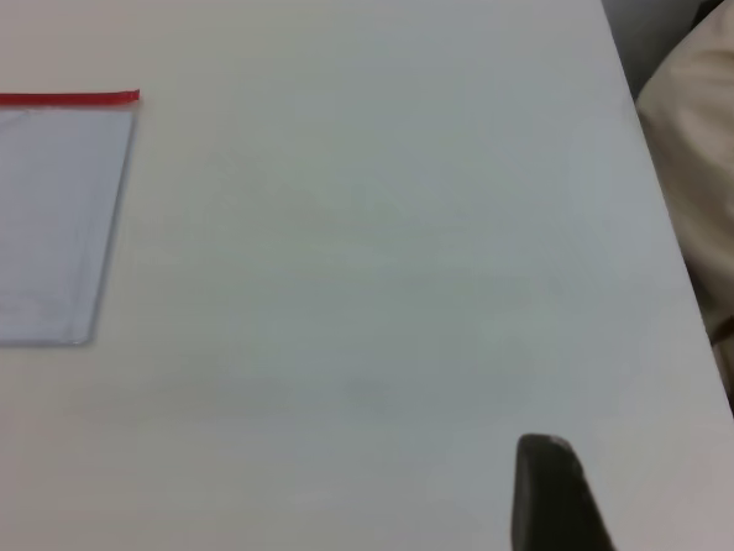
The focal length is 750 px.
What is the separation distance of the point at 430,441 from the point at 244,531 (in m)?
0.127

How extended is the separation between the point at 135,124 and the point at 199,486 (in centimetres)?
30.8

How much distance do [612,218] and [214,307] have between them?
308 millimetres

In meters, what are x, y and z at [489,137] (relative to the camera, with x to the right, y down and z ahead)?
(0.102, -0.114, 0.623)

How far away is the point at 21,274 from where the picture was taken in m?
0.534

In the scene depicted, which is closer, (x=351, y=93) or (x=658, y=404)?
(x=658, y=404)

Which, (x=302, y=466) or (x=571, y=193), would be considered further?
(x=571, y=193)

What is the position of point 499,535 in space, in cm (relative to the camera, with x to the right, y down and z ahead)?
(7.9, 15.6, 45.1)

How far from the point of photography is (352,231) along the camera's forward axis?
567 mm

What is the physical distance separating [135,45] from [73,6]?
0.079 m

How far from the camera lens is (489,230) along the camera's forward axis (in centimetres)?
57.3

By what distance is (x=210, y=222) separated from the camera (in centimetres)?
56.6

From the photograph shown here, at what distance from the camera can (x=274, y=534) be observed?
0.446 m

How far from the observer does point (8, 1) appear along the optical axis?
0.688 metres

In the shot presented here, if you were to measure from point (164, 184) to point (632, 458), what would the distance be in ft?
1.274

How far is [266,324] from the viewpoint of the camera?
52.3cm

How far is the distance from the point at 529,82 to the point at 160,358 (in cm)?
39.1

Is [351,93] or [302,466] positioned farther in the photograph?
[351,93]

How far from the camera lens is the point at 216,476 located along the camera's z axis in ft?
1.523

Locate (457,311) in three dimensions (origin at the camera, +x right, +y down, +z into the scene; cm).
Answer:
(6.5, 2.6, 53.3)

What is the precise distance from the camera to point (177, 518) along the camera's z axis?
45.0 cm
